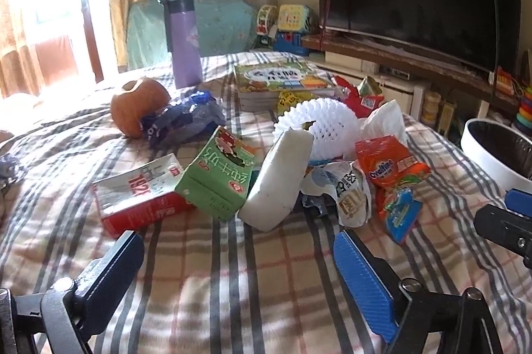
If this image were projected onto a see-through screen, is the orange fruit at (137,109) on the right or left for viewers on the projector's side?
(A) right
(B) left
B
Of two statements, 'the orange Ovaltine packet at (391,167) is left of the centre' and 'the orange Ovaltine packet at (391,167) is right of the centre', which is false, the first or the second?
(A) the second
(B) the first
B
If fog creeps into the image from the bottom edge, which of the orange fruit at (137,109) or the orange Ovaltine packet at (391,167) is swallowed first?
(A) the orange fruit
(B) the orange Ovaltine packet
B
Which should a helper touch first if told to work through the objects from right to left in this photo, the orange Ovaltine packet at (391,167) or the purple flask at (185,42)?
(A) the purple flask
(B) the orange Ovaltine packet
B
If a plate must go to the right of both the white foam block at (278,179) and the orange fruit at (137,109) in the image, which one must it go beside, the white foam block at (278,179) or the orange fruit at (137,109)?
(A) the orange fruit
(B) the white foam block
B
